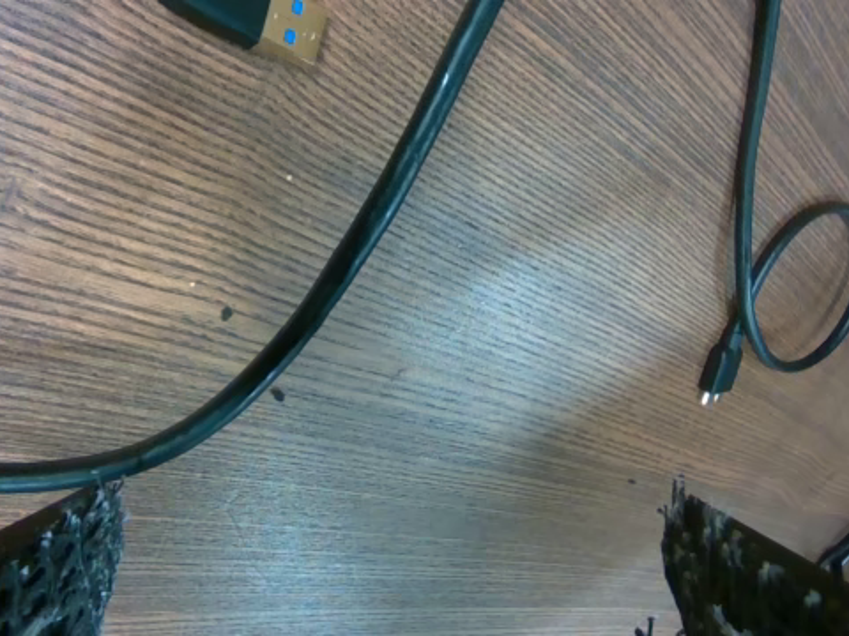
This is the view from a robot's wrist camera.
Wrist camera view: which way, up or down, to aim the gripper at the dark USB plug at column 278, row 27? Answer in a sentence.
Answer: Shift up.
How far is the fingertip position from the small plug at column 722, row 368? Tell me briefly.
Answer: Close to 20.5 centimeters.
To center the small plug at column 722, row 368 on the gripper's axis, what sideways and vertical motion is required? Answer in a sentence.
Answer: Shift 13.8 centimeters right and 5.5 centimeters down.
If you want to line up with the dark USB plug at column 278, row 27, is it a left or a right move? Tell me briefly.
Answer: Left.
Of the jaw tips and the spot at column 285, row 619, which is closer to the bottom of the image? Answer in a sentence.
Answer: The spot at column 285, row 619 is nearer the bottom of the image than the jaw tips.
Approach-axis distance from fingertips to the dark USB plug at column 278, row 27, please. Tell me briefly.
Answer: 5.5 centimeters along the approach axis.
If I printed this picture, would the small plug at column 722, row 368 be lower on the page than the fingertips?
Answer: No.
